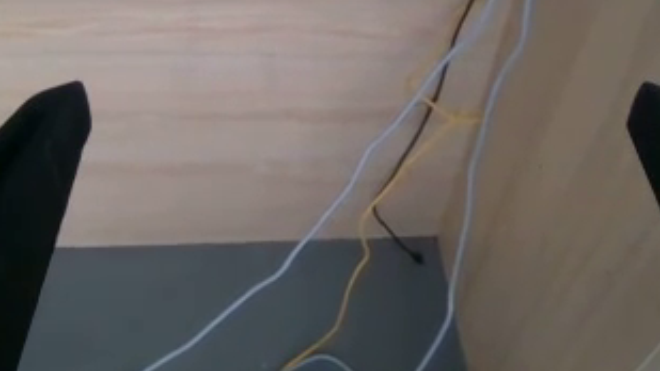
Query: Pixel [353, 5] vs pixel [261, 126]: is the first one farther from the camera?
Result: No
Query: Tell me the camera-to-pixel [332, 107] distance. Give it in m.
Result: Around 0.985 m
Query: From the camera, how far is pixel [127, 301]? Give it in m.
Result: Around 1.132 m
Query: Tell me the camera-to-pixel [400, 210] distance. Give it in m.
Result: Around 1.169 m
